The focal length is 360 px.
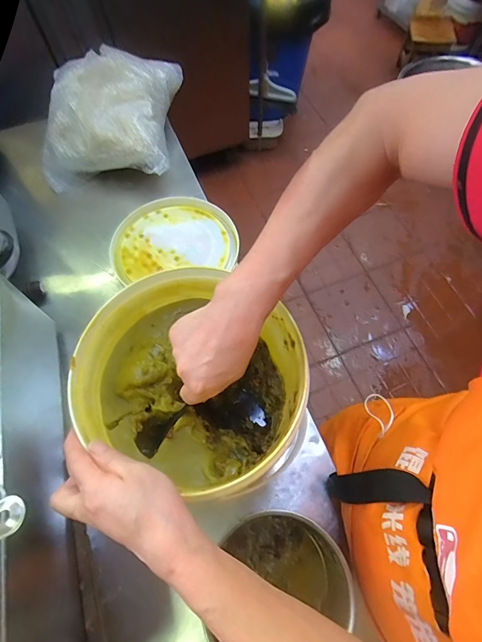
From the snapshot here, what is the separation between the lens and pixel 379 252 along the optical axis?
171.6 cm

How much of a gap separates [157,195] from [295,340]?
2.037 feet

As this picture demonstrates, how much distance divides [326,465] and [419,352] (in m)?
1.14

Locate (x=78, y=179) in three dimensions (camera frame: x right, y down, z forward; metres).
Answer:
(-0.362, -0.315, 0.791)

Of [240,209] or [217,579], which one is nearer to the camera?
[217,579]

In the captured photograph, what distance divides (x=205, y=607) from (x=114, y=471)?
0.12m

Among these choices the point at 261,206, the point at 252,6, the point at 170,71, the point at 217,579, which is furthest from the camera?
the point at 261,206

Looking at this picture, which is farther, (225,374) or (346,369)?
(346,369)

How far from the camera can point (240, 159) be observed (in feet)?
6.28

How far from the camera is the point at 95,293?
2.239 feet

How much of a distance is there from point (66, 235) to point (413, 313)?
56.85 inches

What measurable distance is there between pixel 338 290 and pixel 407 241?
0.48 m

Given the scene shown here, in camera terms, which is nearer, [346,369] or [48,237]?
[48,237]

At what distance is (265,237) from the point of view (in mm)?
310

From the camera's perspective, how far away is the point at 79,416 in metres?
0.35

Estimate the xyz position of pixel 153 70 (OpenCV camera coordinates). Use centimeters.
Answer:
(-19.3, -55.1, 78.1)

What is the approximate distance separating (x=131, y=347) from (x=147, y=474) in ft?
0.59

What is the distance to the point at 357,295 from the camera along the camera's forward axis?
1.63m

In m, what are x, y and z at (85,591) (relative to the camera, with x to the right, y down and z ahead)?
(-0.197, 0.343, 0.451)

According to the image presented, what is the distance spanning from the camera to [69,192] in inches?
31.20

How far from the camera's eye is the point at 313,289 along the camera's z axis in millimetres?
1578

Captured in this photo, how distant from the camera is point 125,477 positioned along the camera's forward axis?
287mm

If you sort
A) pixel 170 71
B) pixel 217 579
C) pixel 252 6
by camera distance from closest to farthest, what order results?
pixel 217 579, pixel 170 71, pixel 252 6
